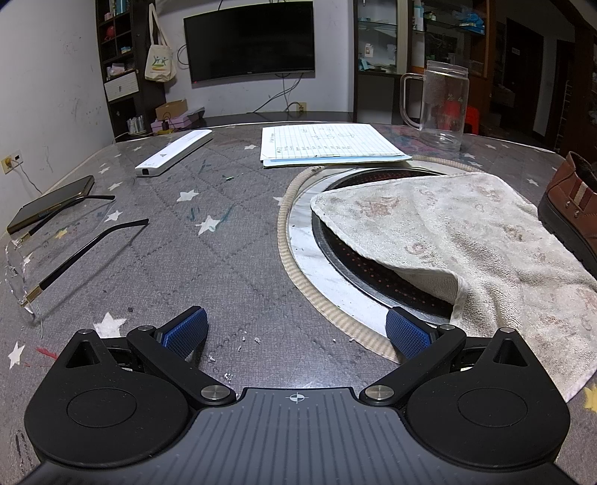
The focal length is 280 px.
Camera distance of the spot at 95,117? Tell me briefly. Depth: 165.4 centimeters.
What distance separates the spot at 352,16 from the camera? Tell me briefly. Somewhere near 145.9 centimeters.
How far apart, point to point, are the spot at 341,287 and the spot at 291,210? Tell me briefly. Looks like 9.9 centimeters.
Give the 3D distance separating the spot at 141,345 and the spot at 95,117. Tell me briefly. Looks like 248.7 centimeters.
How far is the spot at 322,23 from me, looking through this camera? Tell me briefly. I'd say 168.6 centimeters.
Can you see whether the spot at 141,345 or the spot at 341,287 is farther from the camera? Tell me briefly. The spot at 341,287, I'd say.
